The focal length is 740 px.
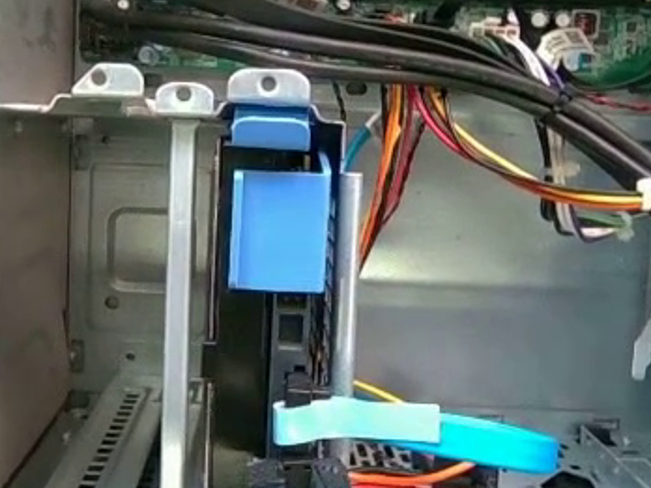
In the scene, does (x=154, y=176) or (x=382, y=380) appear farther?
(x=382, y=380)

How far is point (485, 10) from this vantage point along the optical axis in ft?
0.948

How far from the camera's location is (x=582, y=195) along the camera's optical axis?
0.226m

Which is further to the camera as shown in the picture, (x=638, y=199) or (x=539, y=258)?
(x=539, y=258)

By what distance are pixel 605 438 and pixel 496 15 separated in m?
0.187

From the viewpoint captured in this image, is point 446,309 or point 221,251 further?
point 446,309

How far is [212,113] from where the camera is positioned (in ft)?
0.507

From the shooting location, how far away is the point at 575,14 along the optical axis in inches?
11.47

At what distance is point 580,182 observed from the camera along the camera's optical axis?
0.318 m

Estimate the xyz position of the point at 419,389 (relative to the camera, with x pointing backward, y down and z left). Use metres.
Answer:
(-0.334, 0.063, -0.040)

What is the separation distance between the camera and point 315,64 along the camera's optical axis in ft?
0.730

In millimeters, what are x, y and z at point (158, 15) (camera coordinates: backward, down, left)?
(-229, -73, 54)

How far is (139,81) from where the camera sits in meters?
0.151

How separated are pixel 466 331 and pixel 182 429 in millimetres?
189

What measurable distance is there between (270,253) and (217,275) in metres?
0.013

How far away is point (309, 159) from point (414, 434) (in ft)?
0.209

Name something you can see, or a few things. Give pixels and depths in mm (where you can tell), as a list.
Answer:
- disk (277, 288): 162 mm
- light blue data cable (440, 430)

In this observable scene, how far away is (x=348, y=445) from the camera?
0.175m
